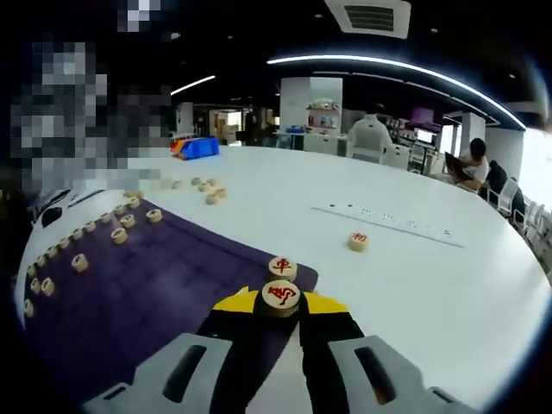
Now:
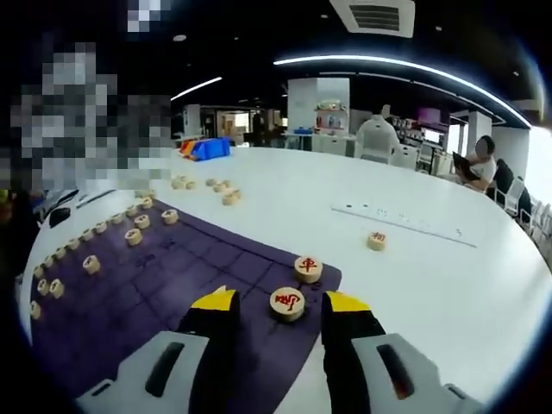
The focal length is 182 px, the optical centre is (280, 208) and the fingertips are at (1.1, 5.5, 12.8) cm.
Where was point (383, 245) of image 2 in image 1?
[364, 245]
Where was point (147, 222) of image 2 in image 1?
[132, 221]
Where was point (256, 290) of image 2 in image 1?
[229, 289]
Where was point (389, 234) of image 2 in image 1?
[371, 235]
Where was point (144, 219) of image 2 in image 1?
[129, 218]
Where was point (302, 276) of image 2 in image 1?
[276, 277]
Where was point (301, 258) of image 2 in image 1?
[276, 258]
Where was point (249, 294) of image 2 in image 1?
[223, 293]
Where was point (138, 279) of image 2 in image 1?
[122, 277]
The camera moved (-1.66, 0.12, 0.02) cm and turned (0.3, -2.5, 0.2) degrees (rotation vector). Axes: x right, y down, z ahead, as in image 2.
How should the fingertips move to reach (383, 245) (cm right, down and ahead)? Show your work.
Match in image 1: (364, 245)
Lens distortion: too large to triangulate
Depth ~ 19.1 cm
Right of the camera ~ 12.5 cm
Down from the camera ~ 4.5 cm
Offset = (right, down, depth) - fingertips = (12.5, 4.5, 19.1) - (1.1, 5.5, 12.8) = (11.4, -1.0, 6.3) cm
Between the fingers? no
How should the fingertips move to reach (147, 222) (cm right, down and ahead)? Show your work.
Match in image 1: (132, 221)
Lens distortion: too large to triangulate
Depth ~ 23.3 cm
Right of the camera ~ -21.2 cm
Down from the camera ~ 2.2 cm
Offset = (right, down, depth) - fingertips = (-21.2, 2.2, 23.3) - (1.1, 5.5, 12.8) = (-22.3, -3.3, 10.5) cm
Between the fingers? no
